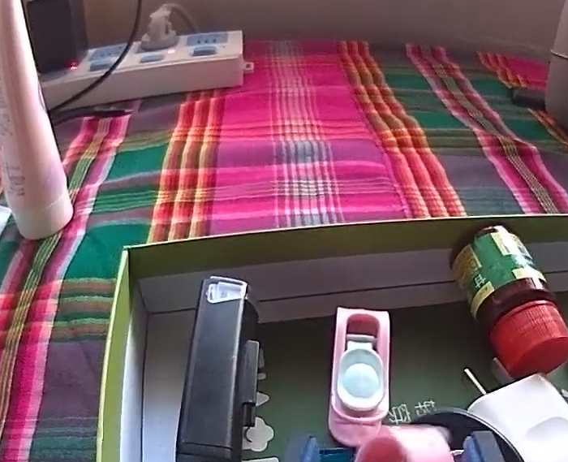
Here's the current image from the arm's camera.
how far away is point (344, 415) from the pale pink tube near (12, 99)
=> ~18.8 cm.
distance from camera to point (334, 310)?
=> ~19.4 cm.
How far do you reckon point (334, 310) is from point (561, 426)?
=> ~9.7 cm.
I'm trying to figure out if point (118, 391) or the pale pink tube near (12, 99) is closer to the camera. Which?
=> Point (118, 391).
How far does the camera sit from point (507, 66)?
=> ~44.5 cm.
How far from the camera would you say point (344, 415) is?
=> ~13.6 cm.
